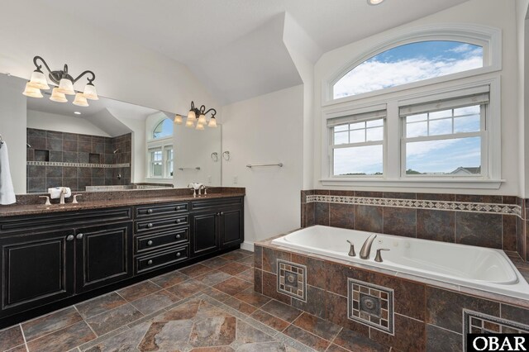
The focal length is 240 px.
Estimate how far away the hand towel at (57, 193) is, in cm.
233.0
